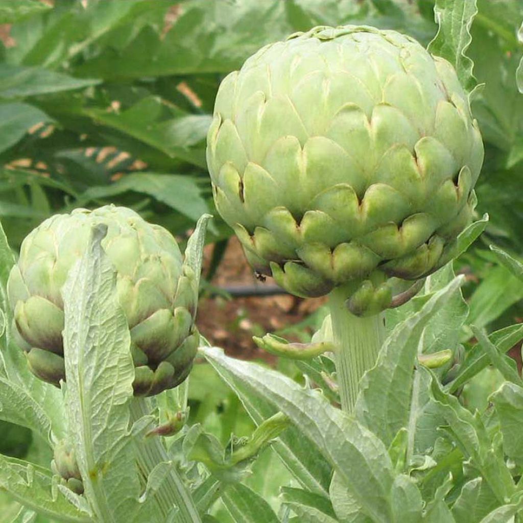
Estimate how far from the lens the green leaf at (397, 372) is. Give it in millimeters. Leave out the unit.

622

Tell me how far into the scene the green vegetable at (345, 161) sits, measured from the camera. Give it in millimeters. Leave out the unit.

604

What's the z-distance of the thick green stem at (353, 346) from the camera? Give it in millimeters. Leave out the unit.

662

